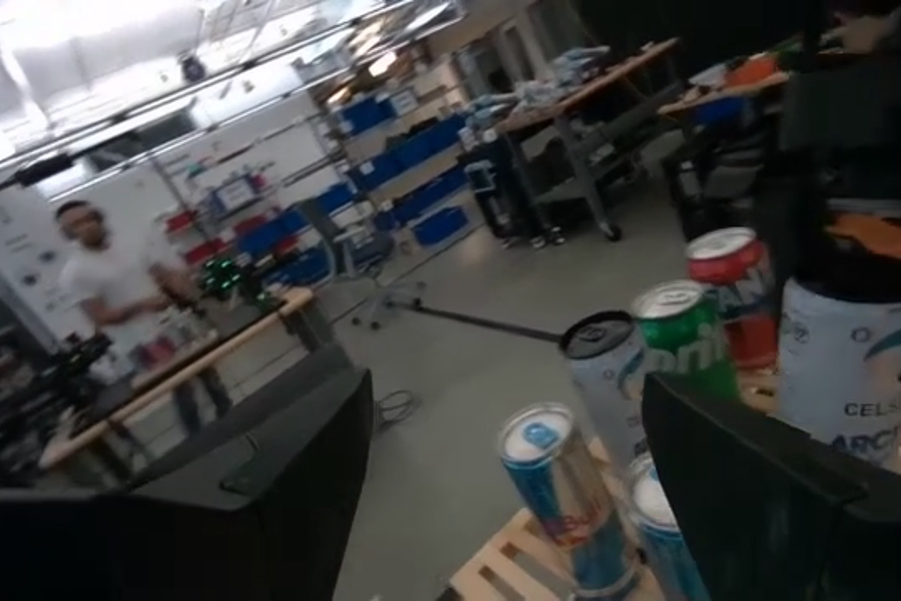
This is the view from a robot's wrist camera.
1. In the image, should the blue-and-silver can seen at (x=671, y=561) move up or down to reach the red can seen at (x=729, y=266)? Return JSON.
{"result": "up"}
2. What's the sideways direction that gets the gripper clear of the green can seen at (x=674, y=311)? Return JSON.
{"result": "left"}
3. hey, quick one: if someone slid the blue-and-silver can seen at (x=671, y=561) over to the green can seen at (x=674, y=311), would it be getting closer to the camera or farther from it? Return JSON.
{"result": "farther"}
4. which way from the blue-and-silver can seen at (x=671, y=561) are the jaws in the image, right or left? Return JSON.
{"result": "left"}
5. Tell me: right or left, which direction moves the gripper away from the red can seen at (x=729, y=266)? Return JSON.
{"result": "left"}
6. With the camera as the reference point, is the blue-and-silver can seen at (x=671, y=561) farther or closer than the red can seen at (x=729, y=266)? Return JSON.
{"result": "closer"}
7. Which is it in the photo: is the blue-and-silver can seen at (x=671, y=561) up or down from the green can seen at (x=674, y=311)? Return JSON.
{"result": "down"}
